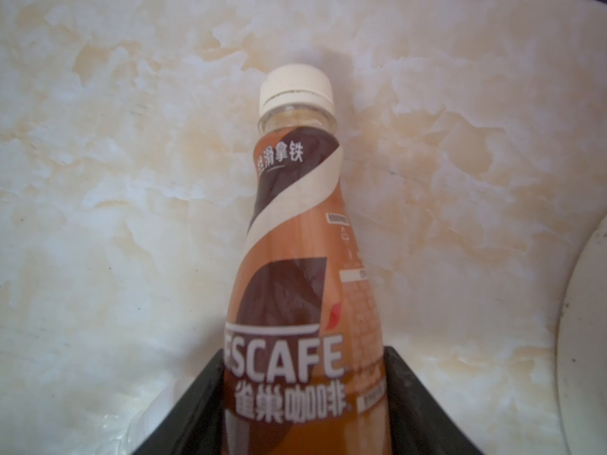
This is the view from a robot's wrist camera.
From the camera's point of view, is the surface at 539,377 more than 6 cm away?
yes
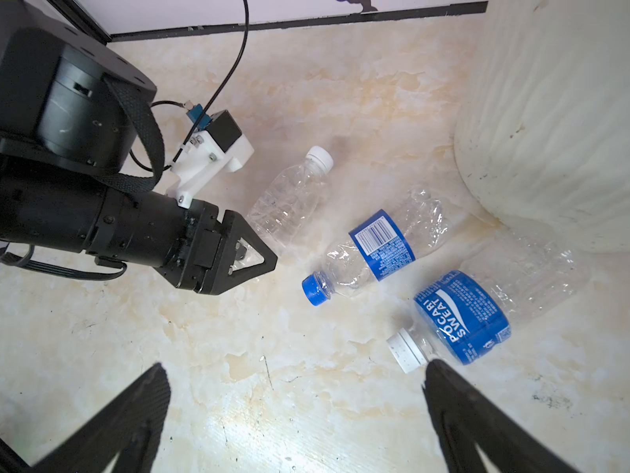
From the camera's point of view, is the surface at 477,146 more than 13 cm away?
yes
